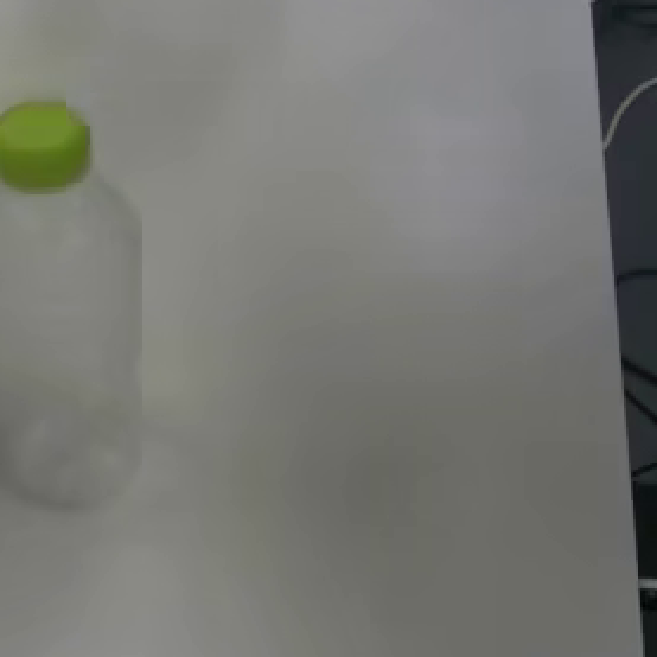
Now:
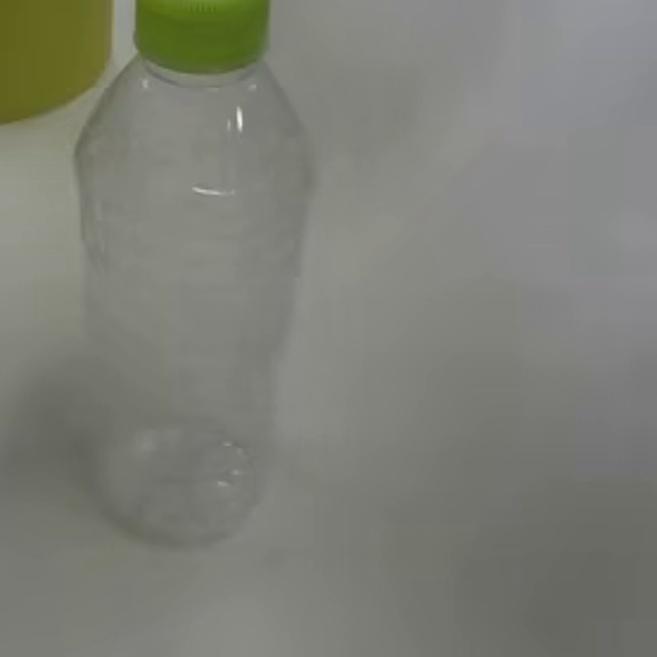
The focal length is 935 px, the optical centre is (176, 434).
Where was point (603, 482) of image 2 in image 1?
[397, 399]
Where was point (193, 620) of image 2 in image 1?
[103, 565]
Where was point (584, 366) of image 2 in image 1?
[375, 306]
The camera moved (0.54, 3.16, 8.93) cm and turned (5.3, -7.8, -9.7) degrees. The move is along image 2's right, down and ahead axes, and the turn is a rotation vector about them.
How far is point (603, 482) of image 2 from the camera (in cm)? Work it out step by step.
Match in image 1: (397, 399)
Lens distortion: small
With the camera's turn undone = (397, 399) rotated by (-5.3, 7.8, 9.7) degrees = (532, 536)
Shift in x = 532 - 603 = -71 px
Pixels from centre = 532 - 176 = 356 px
Depth = (focal length * move right - pixels from centre * move ahead) / shift = (935 * 0.54 - 356 * 8.93) / (-71) = (504.9 - 3179.08) / (-71) = -2674.18 / (-71) = 37.7 cm
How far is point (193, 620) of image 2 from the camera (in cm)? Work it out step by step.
Match in image 1: (103, 565)
Lens distortion: small
With the camera's turn undone = (103, 565) rotated by (-5.3, 7.8, 9.7) degrees = (201, 650)
Shift in y = 650 - 620 = 30 px
Pixels from centre = 650 - 434 = 216 px
Depth = (focal length * move down - pixels from centre * move ahead) / shift = (935 * 3.16 - 216 * 8.93) / 30 = (2954.6 - 1928.88) / 30 = 1025.72 / 30 = 34.2 cm
